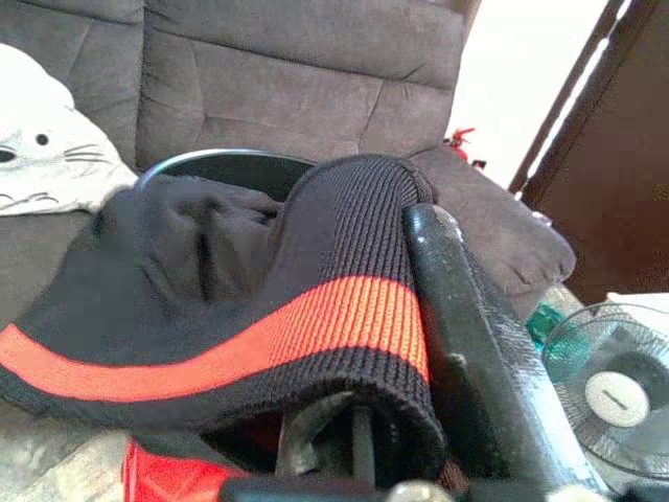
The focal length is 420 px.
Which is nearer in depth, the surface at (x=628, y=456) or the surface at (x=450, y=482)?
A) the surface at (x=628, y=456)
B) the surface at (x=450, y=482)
B
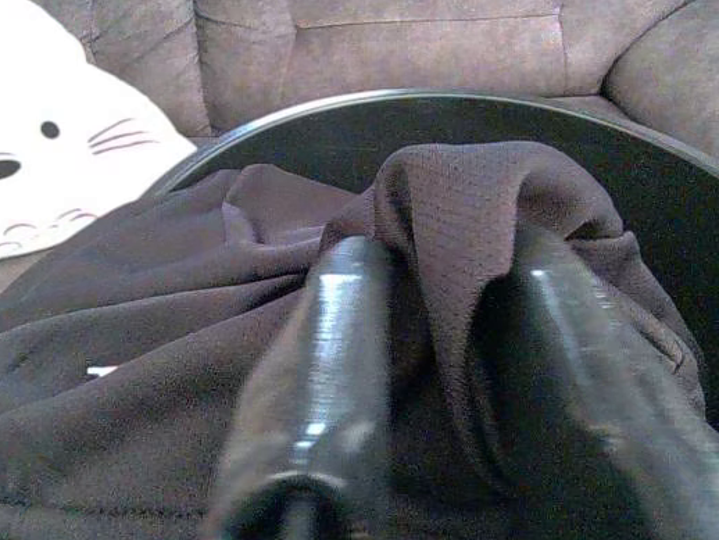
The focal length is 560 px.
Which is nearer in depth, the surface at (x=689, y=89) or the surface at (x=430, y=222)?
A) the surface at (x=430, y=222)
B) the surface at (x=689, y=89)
A
